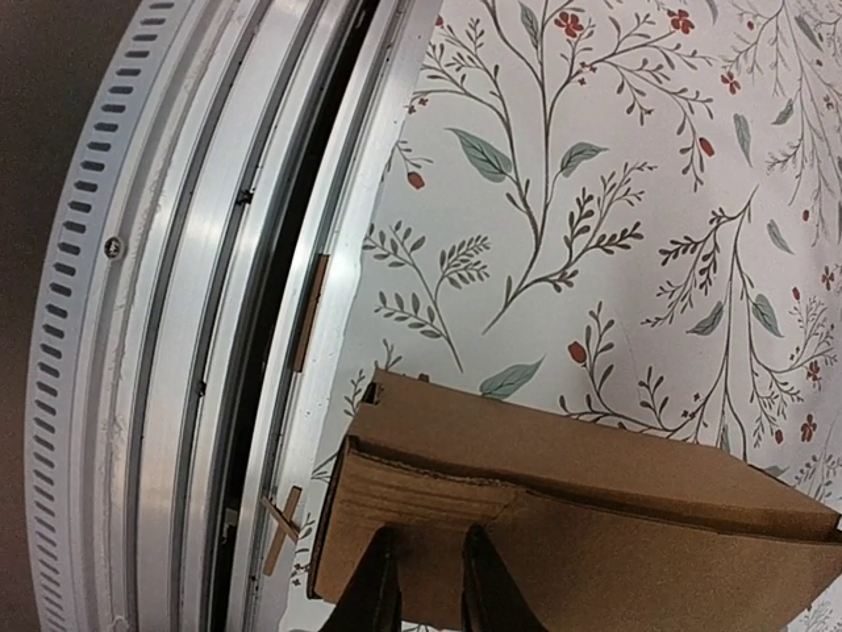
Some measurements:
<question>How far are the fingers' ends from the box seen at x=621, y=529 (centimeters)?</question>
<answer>4.7 centimeters</answer>
